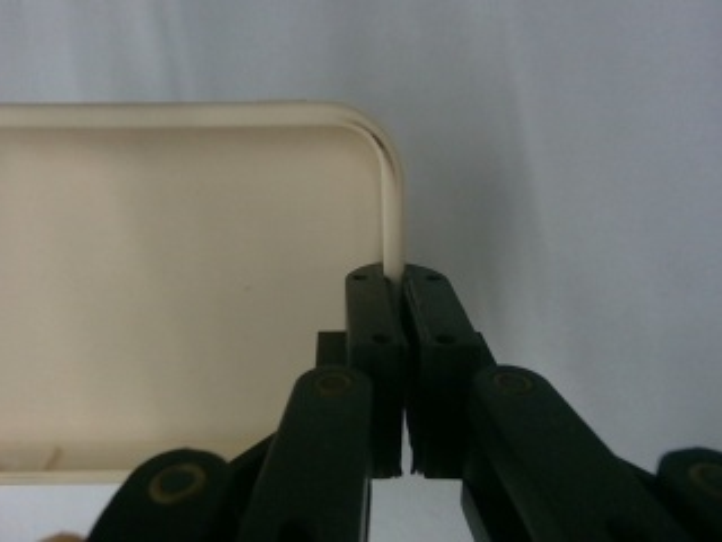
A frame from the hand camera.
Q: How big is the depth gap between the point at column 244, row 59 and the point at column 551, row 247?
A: 3 cm
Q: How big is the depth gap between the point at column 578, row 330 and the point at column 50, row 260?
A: 4 cm
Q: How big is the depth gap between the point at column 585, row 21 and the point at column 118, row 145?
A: 4 cm
